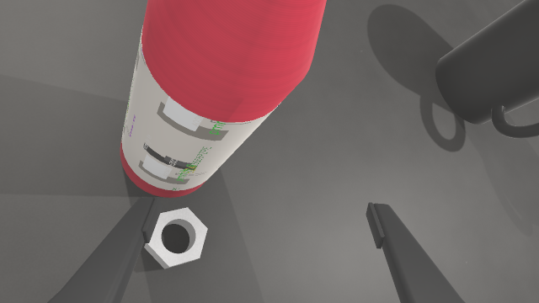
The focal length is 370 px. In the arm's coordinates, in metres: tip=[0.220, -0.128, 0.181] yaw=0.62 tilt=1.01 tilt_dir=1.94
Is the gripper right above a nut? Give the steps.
Nut: pixel (192, 230)
Where the gripper would land if lowered vertically: (199, 241)
Offset right in the picture ~ -0.003 m
Offset up in the picture ~ 0.006 m
Picture right, in the arm's axes = (cos(yaw), sin(yaw)) = (cos(0.62), sin(0.62)) = (0.814, 0.581)
Picture up, in the arm's axes = (-sin(yaw), cos(yaw)) = (-0.581, 0.814)
Move = offset right * picture right + offset up * picture up = -0.003 * (0.814, 0.581) + 0.006 * (-0.581, 0.814) = (-0.006, 0.003) m
Goal = tip + move = (0.220, -0.128) + (-0.006, 0.003) = (0.214, -0.125) m
Distance to move = sqrt((-0.006)**2 + 0.003**2) = 0.007 m
Lined up (within 0.02 m)? 0.007 < 0.02, so yes
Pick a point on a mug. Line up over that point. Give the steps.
Mug: pixel (495, 71)
Where the gripper would land if lowered vertically: (199, 241)
Offset right in the picture ~ 0.211 m
Offset up in the picture ~ 0.143 m
Picture right, in the arm's axes = (cos(yaw), sin(yaw)) = (cos(0.62), sin(0.62)) = (0.814, 0.581)
Picture up, in the arm's axes = (-sin(yaw), cos(yaw)) = (-0.581, 0.814)
Move = offset right * picture right + offset up * picture up = 0.211 * (0.814, 0.581) + 0.143 * (-0.581, 0.814) = (0.089, 0.239) m
Goal = tip + move = (0.220, -0.128) + (0.089, 0.239) = (0.309, 0.111) m
Distance to move = sqrt(0.089**2 + 0.239**2) = 0.255 m
Lined up to begin with (within 0.02 m)? 0.255 >= 0.02, so no
